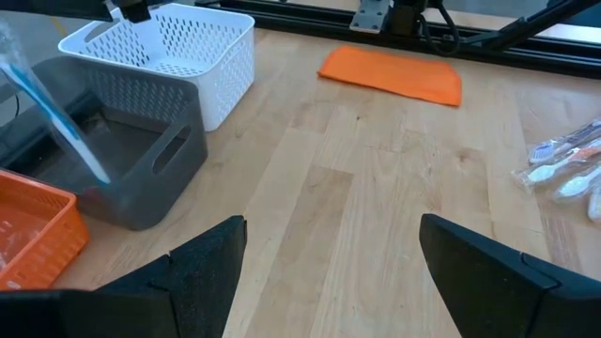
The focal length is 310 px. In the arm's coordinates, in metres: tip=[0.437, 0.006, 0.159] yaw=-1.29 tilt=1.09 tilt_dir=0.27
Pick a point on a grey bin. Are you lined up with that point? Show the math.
Grey bin: at (132, 108)
Spot straight below the gripper: below the picture
Gap right in the picture ≈ -0.218 m
Gap up in the picture ≈ 0.249 m
Picture right, in the arm's axes = (cos(yaw), sin(yaw)) = (cos(-1.29), sin(-1.29)) = (0.277, -0.961)
Picture up, in the arm's axes = (-sin(yaw), cos(yaw)) = (0.961, 0.277)
Move = gap right * picture right + gap up * picture up = -0.218 * (0.277, -0.961) + 0.249 * (0.961, 0.277) = (0.179, 0.278) m
Target = tip + move = (0.437, 0.006) + (0.179, 0.278) = (0.616, 0.284) m
Distance to move = sqrt(0.179^2 + 0.278^2) = 0.331 m
Lined up (within 0.02 m)? 0.331 >= 0.02, so no
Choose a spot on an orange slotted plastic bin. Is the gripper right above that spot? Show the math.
Orange slotted plastic bin: at (44, 235)
Spot straight below the gripper: below the picture
Gap right in the picture ≈ -0.203 m
Gap up in the picture ≈ 0.058 m
Picture right, in the arm's axes = (cos(yaw), sin(yaw)) = (cos(-1.29), sin(-1.29)) = (0.277, -0.961)
Picture up, in the arm's axes = (-sin(yaw), cos(yaw)) = (0.961, 0.277)
Move = gap right * picture right + gap up * picture up = -0.203 * (0.277, -0.961) + 0.058 * (0.961, 0.277) = (0.000, 0.211) m
Target = tip + move = (0.437, 0.006) + (0.000, 0.211) = (0.437, 0.217) m
Distance to move = sqrt(0.000^2 + 0.211^2) = 0.211 m
Lined up (within 0.02 m)? 0.211 >= 0.02, so no
